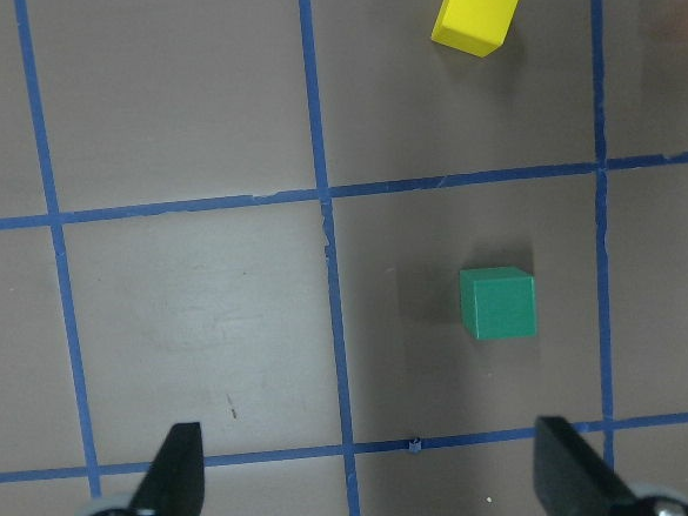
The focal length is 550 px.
> Do we move right or left to line up with the green cube at pixel (498, 295)?
right
> Give the along-axis distance from the fingertip plane to the green cube at pixel (498, 295).
277 mm
